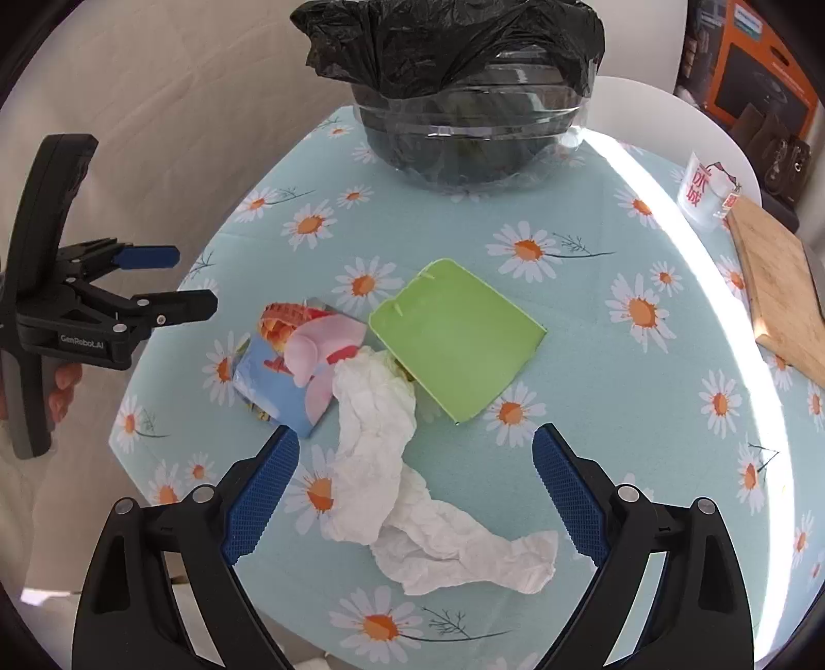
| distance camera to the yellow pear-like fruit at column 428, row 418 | Not in view |
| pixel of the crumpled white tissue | column 407, row 473 |
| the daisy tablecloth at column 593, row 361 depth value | 0.189 meters |
